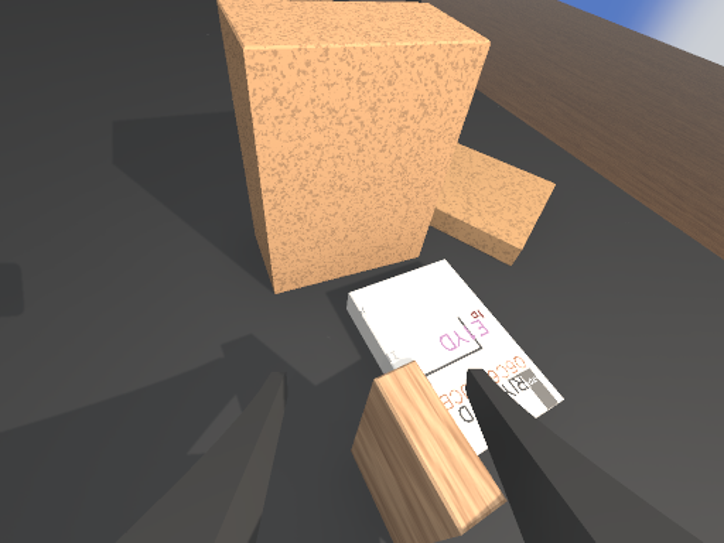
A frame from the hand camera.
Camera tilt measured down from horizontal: 49°
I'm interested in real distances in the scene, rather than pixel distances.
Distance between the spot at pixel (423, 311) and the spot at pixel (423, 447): 117 millimeters
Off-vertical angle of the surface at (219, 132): 90°
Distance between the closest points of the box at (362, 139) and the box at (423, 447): 103 millimeters
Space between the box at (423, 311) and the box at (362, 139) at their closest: 20 millimeters
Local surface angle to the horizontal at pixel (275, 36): 0°
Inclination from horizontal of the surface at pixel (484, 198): 0°
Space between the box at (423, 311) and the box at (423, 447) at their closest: 19 millimeters
